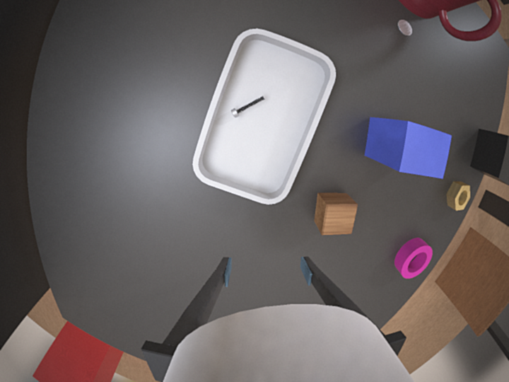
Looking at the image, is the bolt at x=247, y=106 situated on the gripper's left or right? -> Left, that's it.
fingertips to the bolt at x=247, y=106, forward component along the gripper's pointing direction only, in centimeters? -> The bolt at x=247, y=106: 1.6 cm.
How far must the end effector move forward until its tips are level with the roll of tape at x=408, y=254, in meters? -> Still 0.039 m.
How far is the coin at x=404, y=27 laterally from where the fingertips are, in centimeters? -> Something like 13.8 cm right.
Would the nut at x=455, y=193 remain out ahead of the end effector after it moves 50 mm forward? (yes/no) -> no
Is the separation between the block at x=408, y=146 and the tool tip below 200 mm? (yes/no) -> yes
